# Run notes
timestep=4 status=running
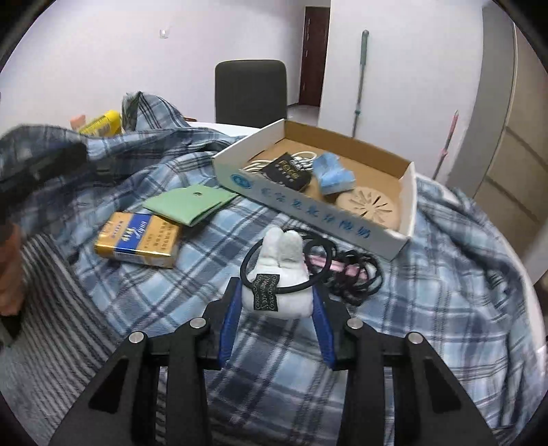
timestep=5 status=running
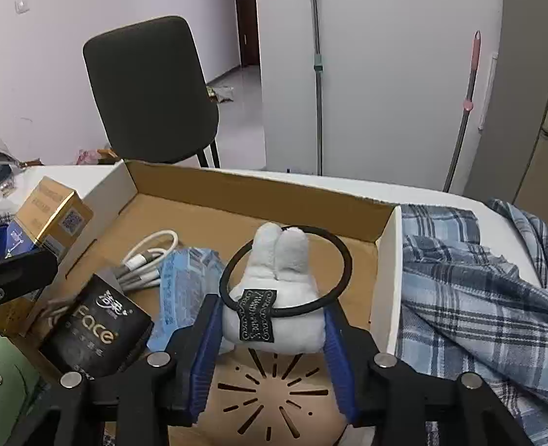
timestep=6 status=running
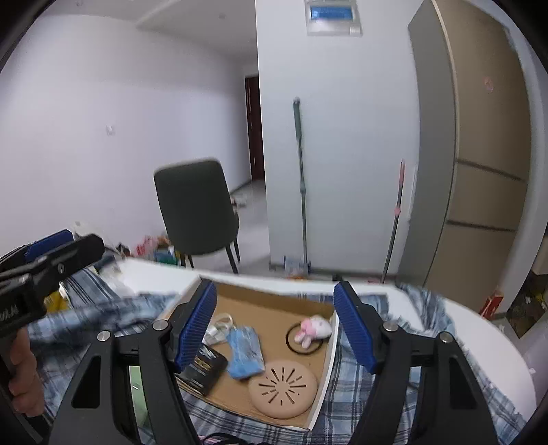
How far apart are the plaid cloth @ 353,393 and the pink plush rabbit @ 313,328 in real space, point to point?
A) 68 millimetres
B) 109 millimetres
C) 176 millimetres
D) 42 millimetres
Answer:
B
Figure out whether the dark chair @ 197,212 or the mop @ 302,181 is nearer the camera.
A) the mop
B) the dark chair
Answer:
B
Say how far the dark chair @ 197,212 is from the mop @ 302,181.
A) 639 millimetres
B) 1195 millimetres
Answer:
A
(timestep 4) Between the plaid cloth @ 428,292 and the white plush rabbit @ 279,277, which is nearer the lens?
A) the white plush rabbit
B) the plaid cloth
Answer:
A
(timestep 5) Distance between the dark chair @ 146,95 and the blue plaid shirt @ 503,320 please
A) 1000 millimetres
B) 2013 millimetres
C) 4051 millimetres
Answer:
A
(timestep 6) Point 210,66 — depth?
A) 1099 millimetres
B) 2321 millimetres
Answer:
B
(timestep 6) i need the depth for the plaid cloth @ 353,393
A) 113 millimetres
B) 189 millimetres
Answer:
B
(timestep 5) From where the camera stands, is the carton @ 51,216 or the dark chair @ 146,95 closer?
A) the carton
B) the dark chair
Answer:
A
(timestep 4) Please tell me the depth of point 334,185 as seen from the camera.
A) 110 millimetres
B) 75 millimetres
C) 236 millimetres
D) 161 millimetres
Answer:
C
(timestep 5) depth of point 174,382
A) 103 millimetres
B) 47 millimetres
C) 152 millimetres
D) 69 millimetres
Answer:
D
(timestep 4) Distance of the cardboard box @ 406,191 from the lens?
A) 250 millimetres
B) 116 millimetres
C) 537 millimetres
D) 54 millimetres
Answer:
A
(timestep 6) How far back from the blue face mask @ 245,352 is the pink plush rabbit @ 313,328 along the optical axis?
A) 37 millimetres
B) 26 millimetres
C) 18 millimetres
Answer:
A
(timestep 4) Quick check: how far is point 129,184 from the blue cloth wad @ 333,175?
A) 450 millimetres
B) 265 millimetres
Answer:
B
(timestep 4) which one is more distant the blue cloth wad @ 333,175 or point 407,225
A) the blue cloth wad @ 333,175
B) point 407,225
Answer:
A
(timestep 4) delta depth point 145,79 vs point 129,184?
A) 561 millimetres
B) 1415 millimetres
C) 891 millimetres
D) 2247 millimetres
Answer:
C
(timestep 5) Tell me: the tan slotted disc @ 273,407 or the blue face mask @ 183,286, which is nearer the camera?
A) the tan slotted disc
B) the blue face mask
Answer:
A
